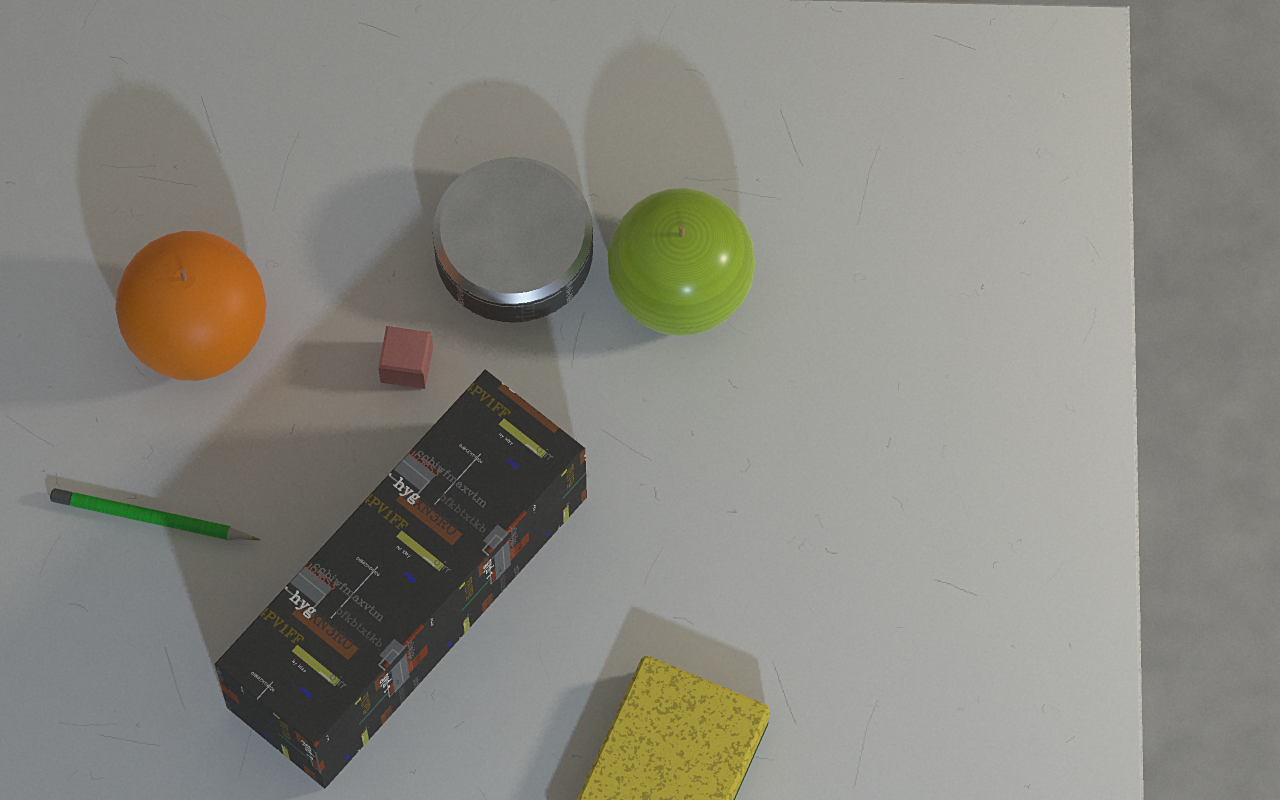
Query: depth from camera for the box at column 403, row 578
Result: 2.25 meters
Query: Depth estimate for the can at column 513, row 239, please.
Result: 2.36 meters
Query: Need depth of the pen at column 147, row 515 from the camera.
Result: 2.33 meters
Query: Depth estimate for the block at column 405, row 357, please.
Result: 2.35 meters
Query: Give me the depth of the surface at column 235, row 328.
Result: 2.32 meters
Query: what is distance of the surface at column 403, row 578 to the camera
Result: 2.25 meters
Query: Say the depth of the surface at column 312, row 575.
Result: 2.25 meters
